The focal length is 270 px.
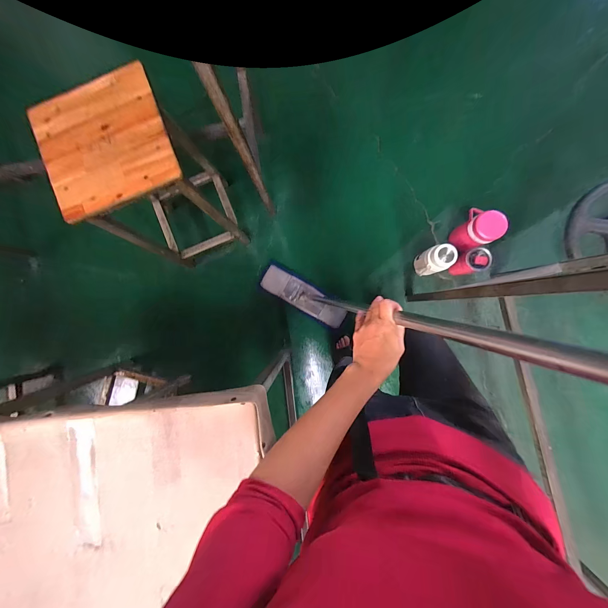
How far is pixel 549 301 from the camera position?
3.964ft

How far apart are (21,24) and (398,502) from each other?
6.427 ft

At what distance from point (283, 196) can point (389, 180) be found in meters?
0.482

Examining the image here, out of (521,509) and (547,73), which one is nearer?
(521,509)

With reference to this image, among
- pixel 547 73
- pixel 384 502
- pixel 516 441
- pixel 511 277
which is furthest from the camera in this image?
pixel 547 73

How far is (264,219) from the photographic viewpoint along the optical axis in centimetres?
118.7

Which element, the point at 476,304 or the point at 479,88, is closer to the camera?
the point at 476,304

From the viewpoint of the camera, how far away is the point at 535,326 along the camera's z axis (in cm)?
114.0

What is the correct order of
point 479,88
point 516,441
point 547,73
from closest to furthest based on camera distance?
point 516,441 < point 547,73 < point 479,88

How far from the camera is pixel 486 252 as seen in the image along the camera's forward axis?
1015 mm

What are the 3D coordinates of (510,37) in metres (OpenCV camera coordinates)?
(0.994, -1.282, 1.303)

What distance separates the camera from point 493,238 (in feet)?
3.243

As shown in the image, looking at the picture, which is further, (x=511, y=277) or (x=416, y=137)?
(x=416, y=137)

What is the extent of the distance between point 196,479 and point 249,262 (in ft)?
3.030

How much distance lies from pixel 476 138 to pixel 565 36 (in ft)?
1.517

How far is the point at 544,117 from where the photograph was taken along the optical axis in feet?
4.484

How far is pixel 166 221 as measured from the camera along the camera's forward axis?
3.691 feet

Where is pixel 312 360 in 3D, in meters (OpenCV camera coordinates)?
(0.037, 0.255, 1.221)

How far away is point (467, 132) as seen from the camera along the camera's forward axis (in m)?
1.562

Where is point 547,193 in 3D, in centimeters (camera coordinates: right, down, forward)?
(106.9, -48.4, 118.8)

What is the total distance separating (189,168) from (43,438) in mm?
892

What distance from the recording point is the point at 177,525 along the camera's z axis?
0.435m

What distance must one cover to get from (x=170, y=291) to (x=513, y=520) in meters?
1.427
